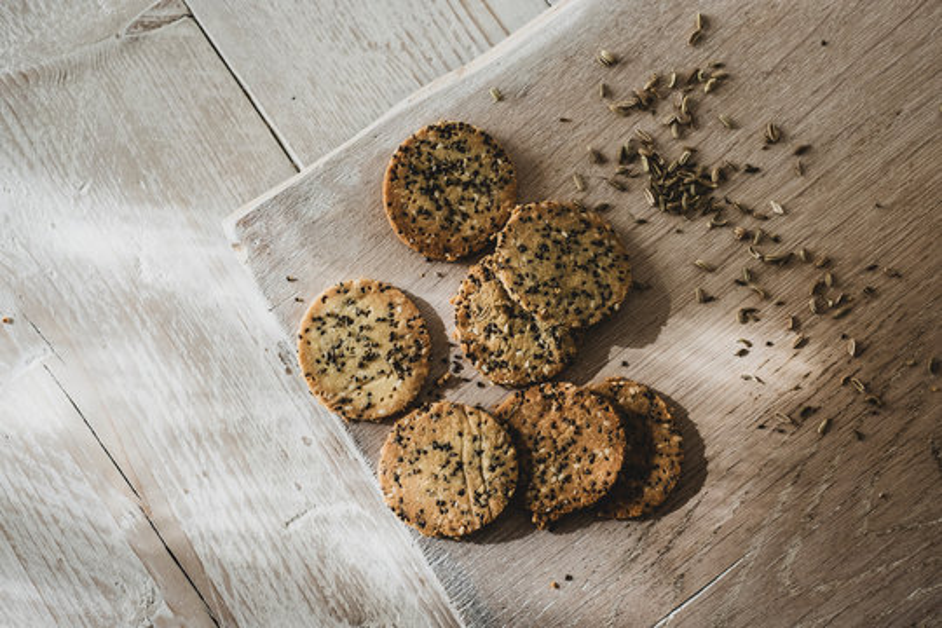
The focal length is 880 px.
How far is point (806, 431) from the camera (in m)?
0.34
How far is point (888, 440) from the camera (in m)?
0.34
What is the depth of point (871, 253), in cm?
34.2
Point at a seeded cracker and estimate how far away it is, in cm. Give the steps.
Position in the image: (363, 349)
Endpoints: (346, 281), (381, 419)
Size in pixels = √((381 − 346)² + (419 − 281)²) = 142 px
True size ≈ 5.5 cm
Distance from the camera = focal length × true size / size in pixels = 880 × 5.5 / 142 = 34.1 cm
